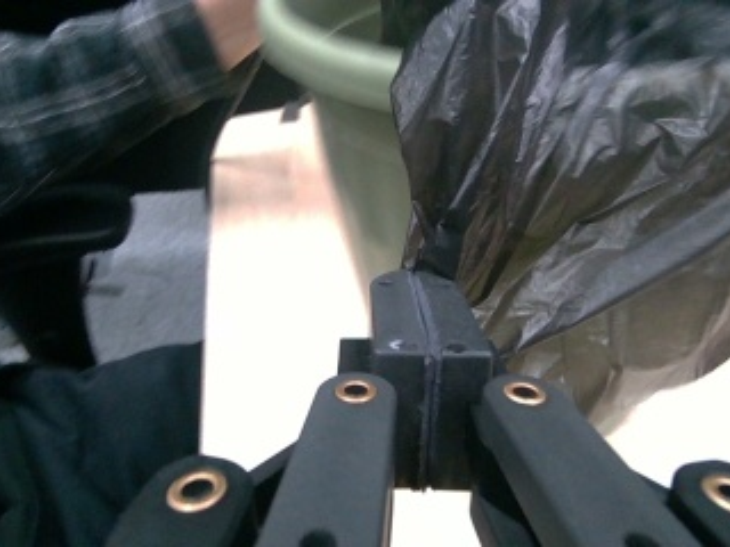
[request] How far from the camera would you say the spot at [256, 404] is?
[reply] 0.281 metres
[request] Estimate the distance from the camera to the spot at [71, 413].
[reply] 0.368 metres
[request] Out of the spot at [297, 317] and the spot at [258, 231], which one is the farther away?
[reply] the spot at [258, 231]
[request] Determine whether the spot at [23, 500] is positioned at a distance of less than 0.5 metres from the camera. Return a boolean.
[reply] true
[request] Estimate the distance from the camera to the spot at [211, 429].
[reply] 0.271 metres
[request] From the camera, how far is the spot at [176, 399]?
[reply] 0.373 metres
